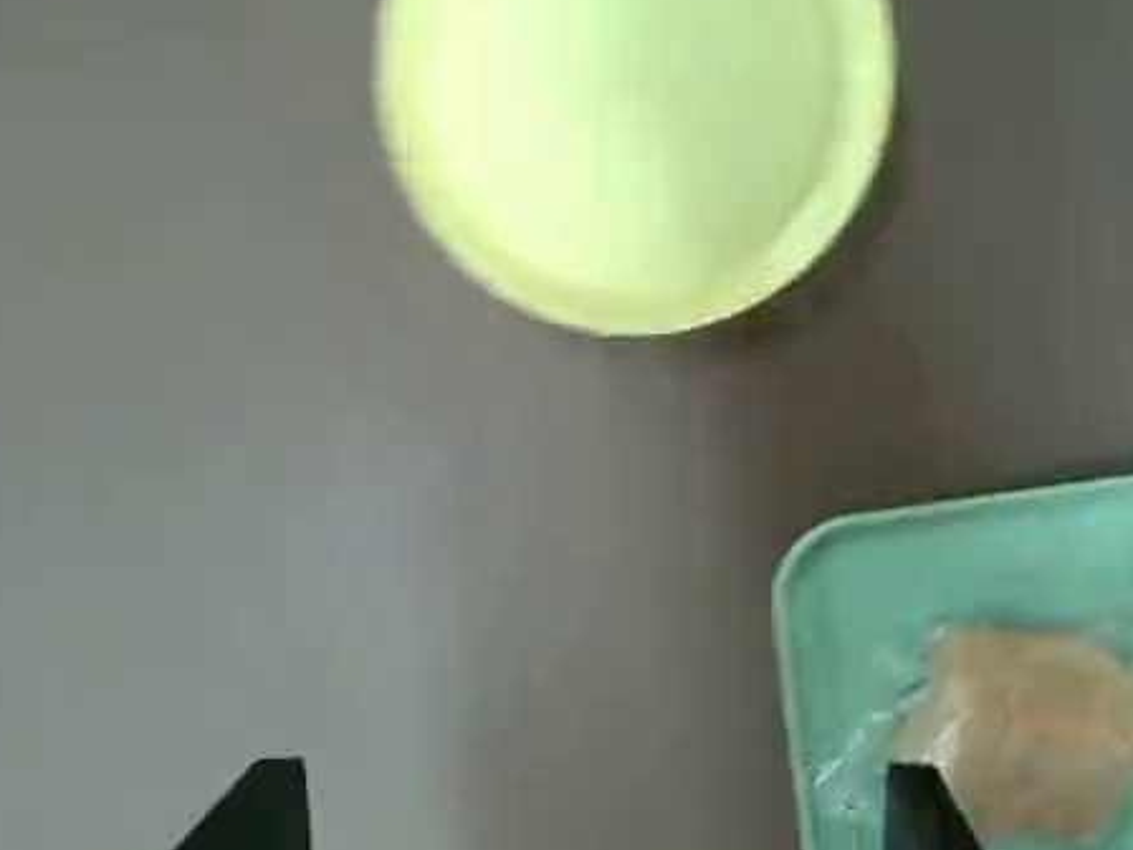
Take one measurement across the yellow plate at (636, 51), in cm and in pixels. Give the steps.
Real size ≈ 19.1 cm
Edge pixels: (375, 86), (894, 86)
Size in the image = 894 - 375 = 519 px
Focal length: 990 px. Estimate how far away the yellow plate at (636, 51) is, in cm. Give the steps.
Depth = focal length · real size / size in the image = 990 · 19.1 / 519 = 36.4 cm
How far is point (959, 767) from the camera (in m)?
0.411
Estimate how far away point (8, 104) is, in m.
0.372
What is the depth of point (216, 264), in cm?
38.4
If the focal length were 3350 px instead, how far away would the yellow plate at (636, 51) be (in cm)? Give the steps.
Depth = focal length · real size / size in the image = 3350 · 19.1 / 519 = 123.3 cm
